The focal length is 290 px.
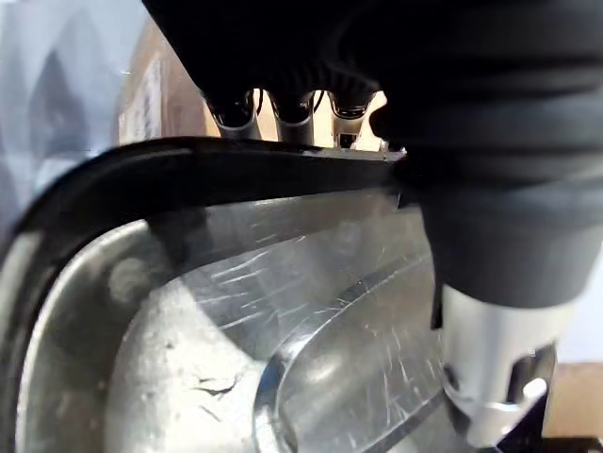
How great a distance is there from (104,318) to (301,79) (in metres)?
0.091

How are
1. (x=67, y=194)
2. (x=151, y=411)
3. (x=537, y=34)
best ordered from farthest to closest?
(x=151, y=411) → (x=67, y=194) → (x=537, y=34)

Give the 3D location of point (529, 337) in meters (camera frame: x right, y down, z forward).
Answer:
(0.047, 0.020, 0.063)

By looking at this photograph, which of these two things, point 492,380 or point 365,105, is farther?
point 365,105

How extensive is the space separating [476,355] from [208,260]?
0.090m

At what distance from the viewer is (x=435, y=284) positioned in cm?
7.4

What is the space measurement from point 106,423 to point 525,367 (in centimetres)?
11.6

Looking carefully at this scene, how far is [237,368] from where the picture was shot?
0.375 ft

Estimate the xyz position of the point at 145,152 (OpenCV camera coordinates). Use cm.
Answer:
(-4.3, -2.4, 7.8)

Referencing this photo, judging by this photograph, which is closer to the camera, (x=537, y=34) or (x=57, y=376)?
(x=537, y=34)

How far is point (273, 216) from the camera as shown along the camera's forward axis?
0.116 meters

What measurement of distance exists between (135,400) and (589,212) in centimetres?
12.3

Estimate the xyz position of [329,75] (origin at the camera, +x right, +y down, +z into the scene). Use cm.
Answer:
(0.6, -4.6, 8.0)

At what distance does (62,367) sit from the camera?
3.10 inches

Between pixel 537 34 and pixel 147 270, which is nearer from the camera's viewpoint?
pixel 537 34

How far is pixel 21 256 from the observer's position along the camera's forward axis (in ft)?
0.223

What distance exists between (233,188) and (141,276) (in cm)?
4.1

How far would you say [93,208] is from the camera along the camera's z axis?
0.256ft

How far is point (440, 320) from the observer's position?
0.077 m

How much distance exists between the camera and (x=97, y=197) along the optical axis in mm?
77

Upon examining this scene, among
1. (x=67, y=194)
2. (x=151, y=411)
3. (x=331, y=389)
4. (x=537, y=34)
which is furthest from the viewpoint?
(x=331, y=389)

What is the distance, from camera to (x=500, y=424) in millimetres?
78
